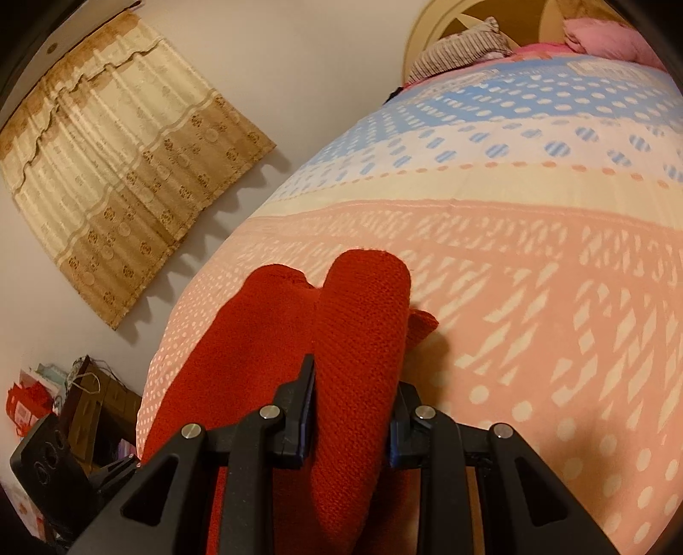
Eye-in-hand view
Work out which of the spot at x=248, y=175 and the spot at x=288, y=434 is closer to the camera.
The spot at x=288, y=434

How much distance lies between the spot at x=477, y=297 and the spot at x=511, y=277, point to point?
~1.0in

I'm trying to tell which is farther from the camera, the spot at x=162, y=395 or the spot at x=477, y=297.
The spot at x=162, y=395

